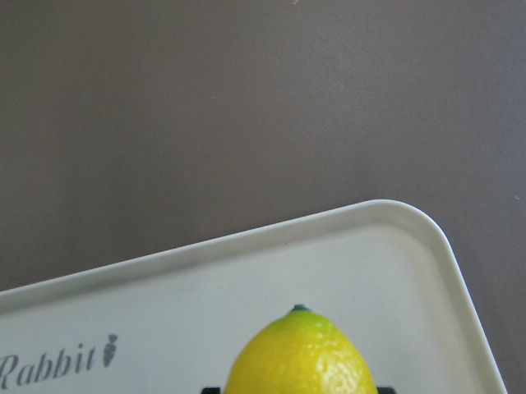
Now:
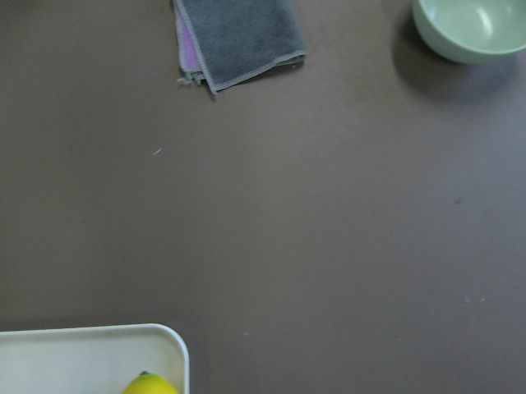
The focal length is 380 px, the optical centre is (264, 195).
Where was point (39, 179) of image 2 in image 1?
[160, 64]
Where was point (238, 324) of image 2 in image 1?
[512, 185]
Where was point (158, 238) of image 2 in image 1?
[344, 97]
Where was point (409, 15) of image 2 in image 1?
out of view
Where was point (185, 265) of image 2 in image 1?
[396, 122]
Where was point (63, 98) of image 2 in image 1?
out of view
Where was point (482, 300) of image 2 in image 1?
out of view
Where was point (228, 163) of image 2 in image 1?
out of view
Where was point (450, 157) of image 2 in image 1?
out of view
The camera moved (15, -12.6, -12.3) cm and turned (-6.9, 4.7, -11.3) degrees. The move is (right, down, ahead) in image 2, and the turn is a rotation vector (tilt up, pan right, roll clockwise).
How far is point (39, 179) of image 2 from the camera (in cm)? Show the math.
Same point in image 1: (160, 64)
Lens distortion: small
With the camera's turn undone = (160, 64) rotated by (6.9, -4.7, 11.3) degrees = (154, -16)
Parallax in y = -16 − 179 = -195 px
Pixels from centre = -16 − 195 = -211 px
Depth = (focal length × move down − pixels from centre × move ahead) / parallax = (380 × (-12.6) − (-211) × (-12.3)) / (-195) = (-4788 − 2595.3) / (-195) = -7383.3 / (-195) = 37.9 cm
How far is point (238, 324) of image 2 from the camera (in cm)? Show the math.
Same point in image 1: (512, 185)
Lens distortion: small
With the camera's turn undone = (512, 185) rotated by (6.9, -4.7, 11.3) degrees = (472, 185)
Parallax in x = 472 − 238 = 234 px
Pixels from centre = 472 − 264 = 208 px
Depth = (focal length × move right − pixels from centre × move ahead) / parallax = (380 × 15 − 208 × (-12.3)) / 234 = (5700 − (-2558.4)) / 234 = 8258.4 / 234 = 35.3 cm
